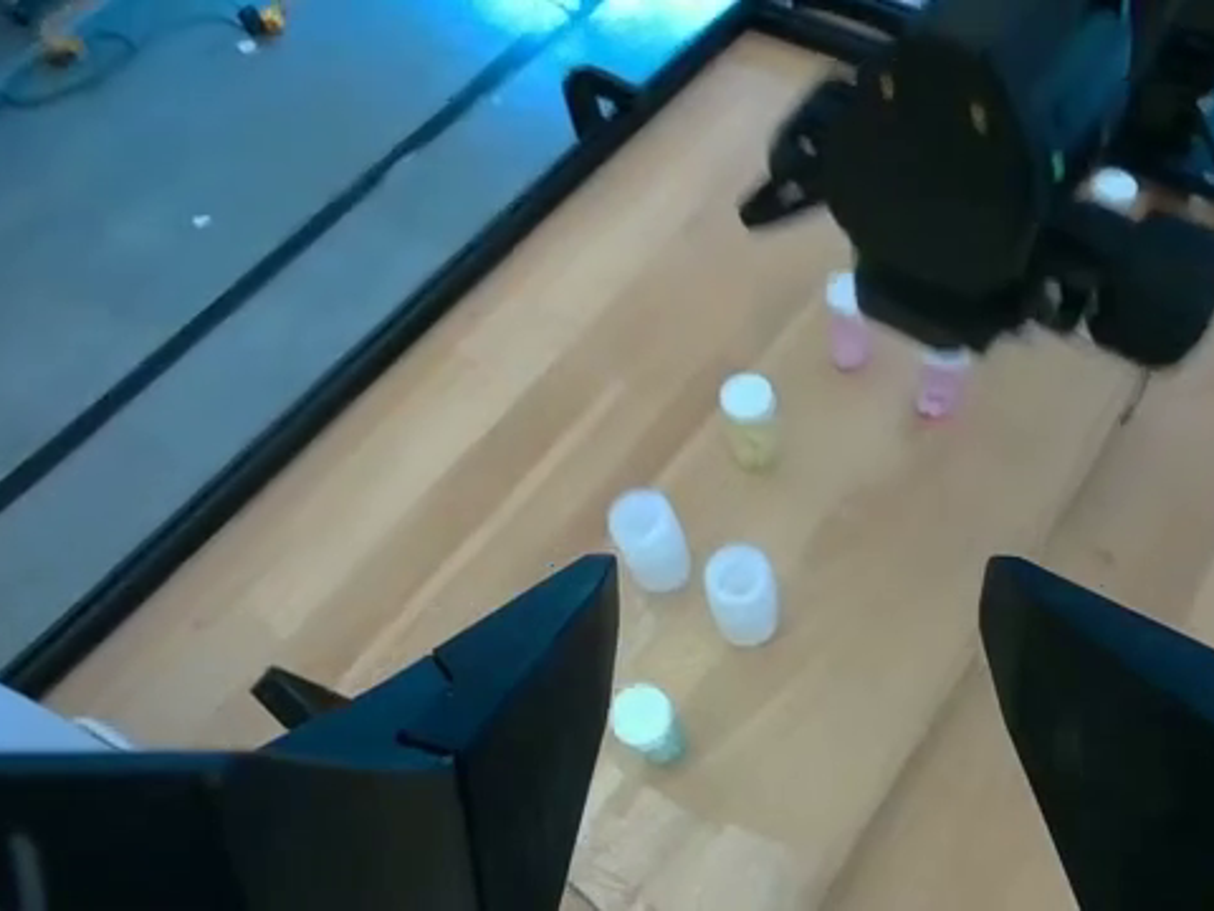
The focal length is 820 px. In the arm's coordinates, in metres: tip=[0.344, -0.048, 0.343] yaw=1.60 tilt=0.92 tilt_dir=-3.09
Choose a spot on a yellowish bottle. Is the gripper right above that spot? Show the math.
Yellowish bottle: pixel (747, 418)
Where the gripper would land: (773, 872)
Error right in the picture ≈ -0.007 m
Error up in the picture ≈ 0.203 m
Picture right, in the arm's axes = (cos(yaw), sin(yaw)) = (cos(1.60), sin(1.60)) = (-0.029, 1.000)
Picture up, in the arm's axes = (-sin(yaw), cos(yaw)) = (-1.000, -0.029)
Move = error right * picture right + error up * picture up = -0.007 * (-0.029, 1.000) + 0.203 * (-1.000, -0.029) = (-0.203, -0.013) m
New position = tip + move = (0.344, -0.048) + (-0.203, -0.013) = (0.141, -0.061) m
Distance to move = sqrt((-0.203)^2 + (-0.013)^2) = 0.203 m
Lined up (within 0.02 m)? 0.203 >= 0.02, so no
